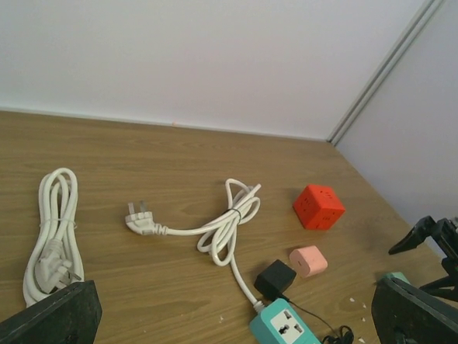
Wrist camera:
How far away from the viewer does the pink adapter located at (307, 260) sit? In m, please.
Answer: 0.455 metres.
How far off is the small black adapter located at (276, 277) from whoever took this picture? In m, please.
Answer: 0.405 metres.
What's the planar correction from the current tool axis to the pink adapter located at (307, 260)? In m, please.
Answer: 0.110 metres right / 0.220 metres down.
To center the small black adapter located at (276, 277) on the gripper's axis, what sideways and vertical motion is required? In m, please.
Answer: 0.057 metres right / 0.208 metres down.
